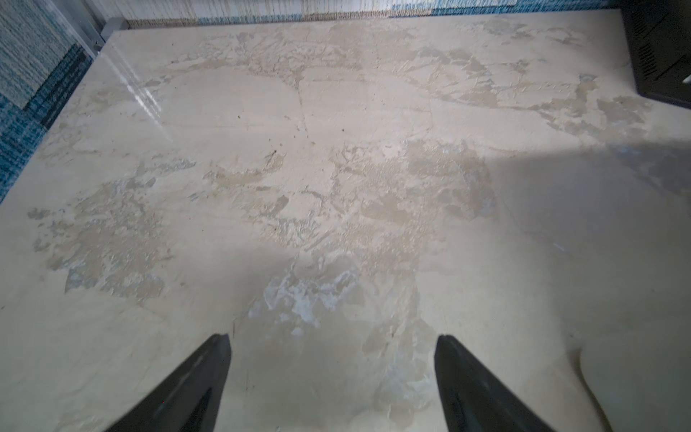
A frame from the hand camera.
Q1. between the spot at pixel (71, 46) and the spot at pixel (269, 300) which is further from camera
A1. The spot at pixel (71, 46).

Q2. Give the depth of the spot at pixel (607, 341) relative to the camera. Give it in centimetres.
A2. 15.2 cm.

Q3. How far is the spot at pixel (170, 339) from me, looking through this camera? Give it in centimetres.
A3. 15.4 cm.

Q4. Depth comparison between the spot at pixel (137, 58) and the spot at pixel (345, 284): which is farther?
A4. The spot at pixel (137, 58).

